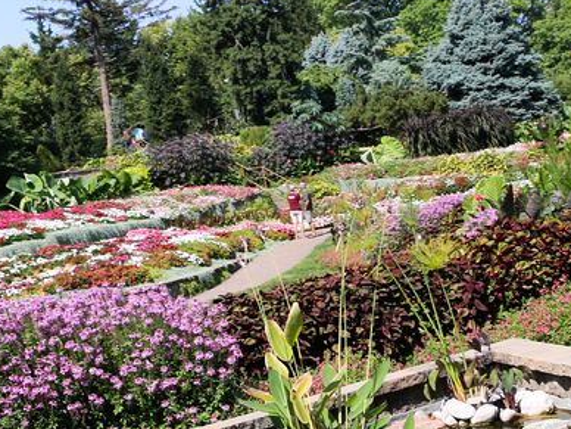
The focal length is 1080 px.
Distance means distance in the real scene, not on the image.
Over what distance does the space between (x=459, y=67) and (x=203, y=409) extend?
29.6 m

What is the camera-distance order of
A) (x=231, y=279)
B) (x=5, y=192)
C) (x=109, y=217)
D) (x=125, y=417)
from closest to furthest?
(x=125, y=417)
(x=231, y=279)
(x=109, y=217)
(x=5, y=192)

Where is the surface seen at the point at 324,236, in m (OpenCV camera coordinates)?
(0.62, 0.34, 16.68)

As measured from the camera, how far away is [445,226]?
36.7 feet

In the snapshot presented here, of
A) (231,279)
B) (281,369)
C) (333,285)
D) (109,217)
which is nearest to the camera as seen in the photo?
(281,369)

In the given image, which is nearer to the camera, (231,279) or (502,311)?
(502,311)

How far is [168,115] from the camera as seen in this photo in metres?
43.2

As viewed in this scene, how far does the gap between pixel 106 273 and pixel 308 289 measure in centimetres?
680

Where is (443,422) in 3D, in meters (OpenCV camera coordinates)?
(0.85, 1.11, 5.67)

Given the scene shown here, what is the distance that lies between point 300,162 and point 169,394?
22666 millimetres

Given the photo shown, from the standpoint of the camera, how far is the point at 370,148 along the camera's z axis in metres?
30.7

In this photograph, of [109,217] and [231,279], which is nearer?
[231,279]

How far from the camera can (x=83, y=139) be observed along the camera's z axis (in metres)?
46.6

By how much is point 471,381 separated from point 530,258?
169 centimetres

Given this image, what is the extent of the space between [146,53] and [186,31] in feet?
36.0

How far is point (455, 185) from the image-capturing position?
18.2 meters

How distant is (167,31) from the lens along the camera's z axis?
66.1 metres

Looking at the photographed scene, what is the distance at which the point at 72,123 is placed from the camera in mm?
46192

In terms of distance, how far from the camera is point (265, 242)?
16.5m

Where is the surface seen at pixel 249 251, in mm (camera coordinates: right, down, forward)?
(-512, 553, 16130)

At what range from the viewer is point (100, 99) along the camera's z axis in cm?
5662

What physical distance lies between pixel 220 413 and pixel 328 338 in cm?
112
